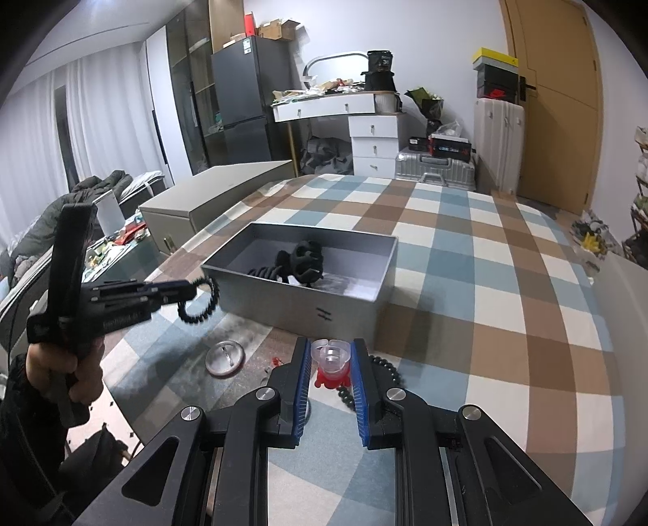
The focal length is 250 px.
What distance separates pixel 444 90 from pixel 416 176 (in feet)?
2.951

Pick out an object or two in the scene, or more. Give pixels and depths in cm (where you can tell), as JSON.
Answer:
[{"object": "grey box", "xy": [308, 308], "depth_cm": 20.5}, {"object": "spiral hair tie", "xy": [202, 303]}, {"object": "red-and-clear plastic trinket", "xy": [331, 359]}, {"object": "black bead string", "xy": [384, 366]}]

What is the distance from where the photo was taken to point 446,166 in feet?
3.876

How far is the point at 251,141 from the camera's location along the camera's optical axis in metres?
1.832

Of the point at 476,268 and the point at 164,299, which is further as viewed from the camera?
the point at 476,268

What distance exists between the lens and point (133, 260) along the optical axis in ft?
2.309

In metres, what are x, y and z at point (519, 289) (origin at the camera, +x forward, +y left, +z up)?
(0.252, -0.240, -0.011)

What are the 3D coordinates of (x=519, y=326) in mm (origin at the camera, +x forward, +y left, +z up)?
(210, -203, -50)

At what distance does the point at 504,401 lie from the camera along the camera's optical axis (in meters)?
0.155

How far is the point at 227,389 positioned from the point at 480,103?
1.847 metres

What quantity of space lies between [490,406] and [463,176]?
4.491 ft

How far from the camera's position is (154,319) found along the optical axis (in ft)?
0.884

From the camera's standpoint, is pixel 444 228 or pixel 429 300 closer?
pixel 429 300

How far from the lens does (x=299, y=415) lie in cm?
7.3

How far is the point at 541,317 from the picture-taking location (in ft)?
0.696

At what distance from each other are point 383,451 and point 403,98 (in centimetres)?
212.5

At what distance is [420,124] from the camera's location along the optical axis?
62.96 inches

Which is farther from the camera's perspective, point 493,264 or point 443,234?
point 443,234
